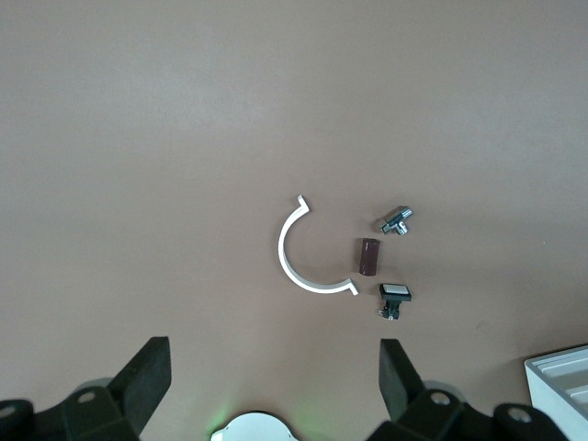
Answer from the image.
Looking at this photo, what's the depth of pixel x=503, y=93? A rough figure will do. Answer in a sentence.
From the viewpoint of this photo, pixel x=503, y=93 is 57 centimeters away.
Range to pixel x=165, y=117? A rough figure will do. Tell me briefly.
The range from the camera to pixel x=165, y=117 is 59 centimeters.
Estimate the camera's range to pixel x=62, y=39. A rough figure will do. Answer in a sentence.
From where the picture was taken, pixel x=62, y=39 is about 57 centimeters away.
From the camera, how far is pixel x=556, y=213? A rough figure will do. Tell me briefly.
The depth of pixel x=556, y=213 is 61 centimeters.
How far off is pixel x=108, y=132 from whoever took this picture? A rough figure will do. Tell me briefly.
Looking through the camera, pixel x=108, y=132 is about 60 centimeters away.
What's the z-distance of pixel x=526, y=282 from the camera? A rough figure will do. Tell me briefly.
Measured from the camera, pixel x=526, y=282 is 64 centimeters away.
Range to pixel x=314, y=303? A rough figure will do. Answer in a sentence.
The distance between the camera and pixel x=314, y=303 comes out to 66 centimeters.
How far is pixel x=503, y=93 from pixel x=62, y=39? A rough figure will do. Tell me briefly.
As the crow flies, pixel x=503, y=93 to pixel x=62, y=39 is 72 centimeters.
